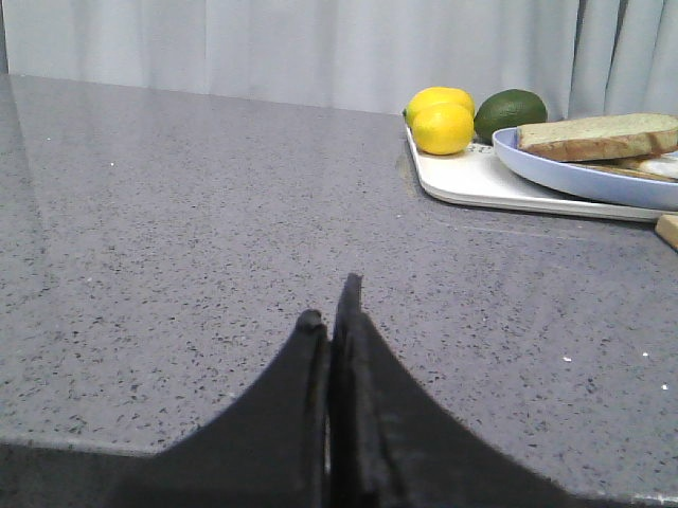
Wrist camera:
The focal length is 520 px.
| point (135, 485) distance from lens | 2 in |
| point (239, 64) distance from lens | 29 in |
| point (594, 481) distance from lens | 8 in |
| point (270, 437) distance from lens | 3 in |
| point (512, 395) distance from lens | 9 in |
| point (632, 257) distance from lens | 15 in |
